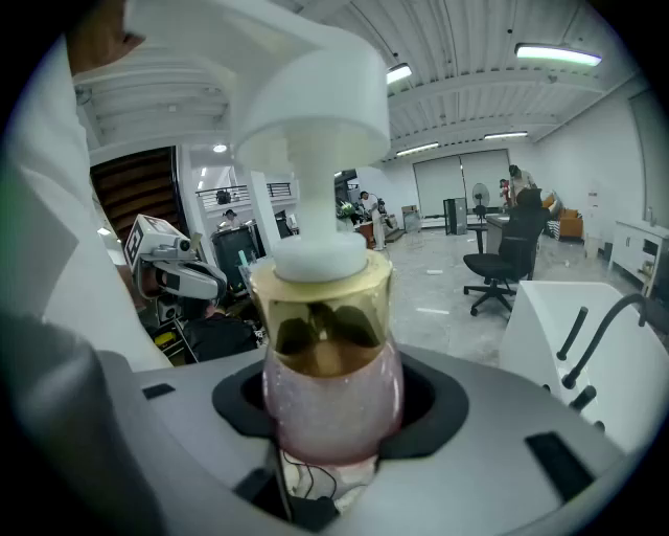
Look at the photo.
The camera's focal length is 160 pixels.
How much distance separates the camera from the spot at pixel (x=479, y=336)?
~0.97 m.
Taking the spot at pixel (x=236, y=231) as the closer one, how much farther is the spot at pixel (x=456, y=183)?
~2.29 m.
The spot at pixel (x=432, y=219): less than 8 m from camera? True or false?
True.
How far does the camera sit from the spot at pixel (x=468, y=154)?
~3.71 m.
